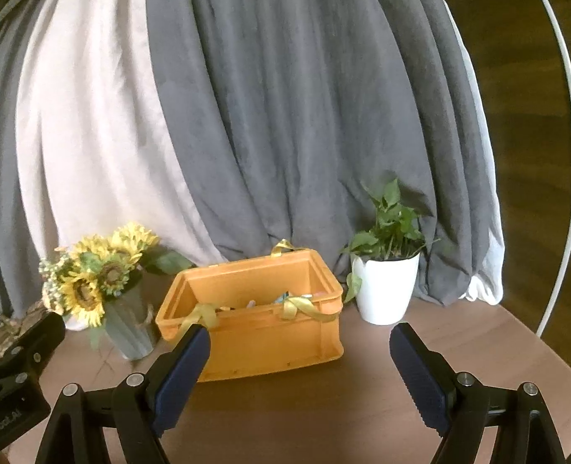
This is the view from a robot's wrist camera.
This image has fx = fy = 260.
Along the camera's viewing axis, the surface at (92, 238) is 0.417 m out.
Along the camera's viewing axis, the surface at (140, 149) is 0.454 m out.
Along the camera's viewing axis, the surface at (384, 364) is 0.377 m out.
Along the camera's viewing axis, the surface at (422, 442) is 0.218 m out.
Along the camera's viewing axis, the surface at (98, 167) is 0.456 m out.
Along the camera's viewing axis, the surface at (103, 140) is 0.442 m out.
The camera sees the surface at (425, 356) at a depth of 0.074 m.
